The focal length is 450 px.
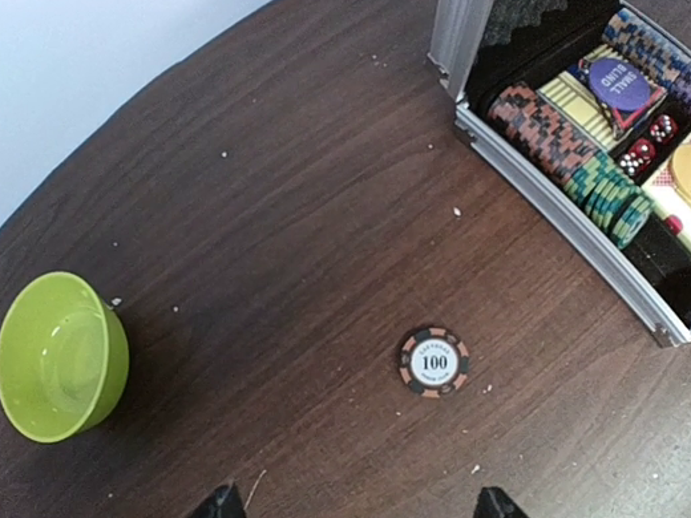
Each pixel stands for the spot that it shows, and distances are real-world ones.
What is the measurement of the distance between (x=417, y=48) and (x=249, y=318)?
250mm

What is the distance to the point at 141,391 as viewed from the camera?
278 mm

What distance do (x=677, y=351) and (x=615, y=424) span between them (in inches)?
2.54

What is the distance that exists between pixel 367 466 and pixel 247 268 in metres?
0.148

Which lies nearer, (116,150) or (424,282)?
(424,282)

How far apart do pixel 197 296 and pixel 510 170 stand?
0.736 ft

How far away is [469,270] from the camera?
10.61 inches

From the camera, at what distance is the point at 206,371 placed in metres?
0.275

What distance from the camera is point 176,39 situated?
14.49 inches

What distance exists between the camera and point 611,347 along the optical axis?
9.33 inches

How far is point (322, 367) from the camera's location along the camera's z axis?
0.264m

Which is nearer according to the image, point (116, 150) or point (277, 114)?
point (277, 114)

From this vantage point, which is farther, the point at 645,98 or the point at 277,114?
the point at 277,114

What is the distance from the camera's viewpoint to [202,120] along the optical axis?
0.350m

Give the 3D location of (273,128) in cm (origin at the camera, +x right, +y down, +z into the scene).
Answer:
(-5.6, -10.1, 33.3)

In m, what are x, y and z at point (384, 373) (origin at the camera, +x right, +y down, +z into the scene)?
(0.023, 0.067, 0.257)

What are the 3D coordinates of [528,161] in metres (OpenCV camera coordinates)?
(0.115, -0.062, 0.263)

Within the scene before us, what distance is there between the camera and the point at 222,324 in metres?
0.284

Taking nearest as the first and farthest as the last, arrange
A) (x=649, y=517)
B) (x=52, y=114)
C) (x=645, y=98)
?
1. (x=649, y=517)
2. (x=645, y=98)
3. (x=52, y=114)

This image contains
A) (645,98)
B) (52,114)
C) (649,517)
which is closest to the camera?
(649,517)

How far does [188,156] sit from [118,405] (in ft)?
0.650

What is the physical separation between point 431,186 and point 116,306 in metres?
0.243

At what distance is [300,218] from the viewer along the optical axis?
301mm
